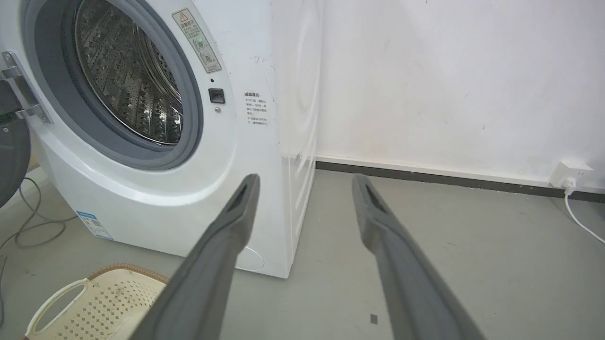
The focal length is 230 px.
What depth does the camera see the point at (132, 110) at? The camera is 69 centimetres from the point at (132, 110).
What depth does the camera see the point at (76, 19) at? The camera is 42 centimetres from the point at (76, 19).
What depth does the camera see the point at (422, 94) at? The camera is 75 centimetres from the point at (422, 94).
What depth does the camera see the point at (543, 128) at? The camera is 73 centimetres from the point at (543, 128).
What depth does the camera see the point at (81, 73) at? The camera is 48 centimetres from the point at (81, 73).
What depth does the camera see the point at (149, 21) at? The camera is 30 centimetres from the point at (149, 21).
